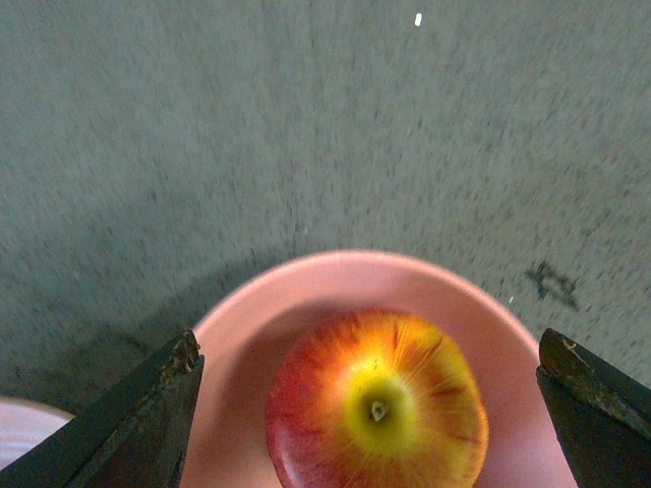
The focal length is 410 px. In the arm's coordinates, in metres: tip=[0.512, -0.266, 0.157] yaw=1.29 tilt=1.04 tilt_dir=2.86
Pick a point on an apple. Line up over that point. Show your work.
Apple: at (376, 406)
Going straight down, the gripper lands at: (353, 356)
Gap right in the picture ≈ 0.006 m
Gap up in the picture ≈ -0.014 m
Picture right, in the arm's axes = (cos(yaw), sin(yaw)) = (cos(1.29), sin(1.29)) = (0.277, 0.961)
Picture up, in the arm's axes = (-sin(yaw), cos(yaw)) = (-0.961, 0.277)
Move = gap right * picture right + gap up * picture up = 0.006 * (0.277, 0.961) + (-0.014) * (-0.961, 0.277) = (0.015, 0.002) m
Target = tip + move = (0.512, -0.266) + (0.015, 0.002) = (0.527, -0.264) m
Distance to move = sqrt(0.015^2 + 0.002^2) = 0.015 m
Lined up to begin with (within 0.02 m)? 0.015 < 0.02, so yes
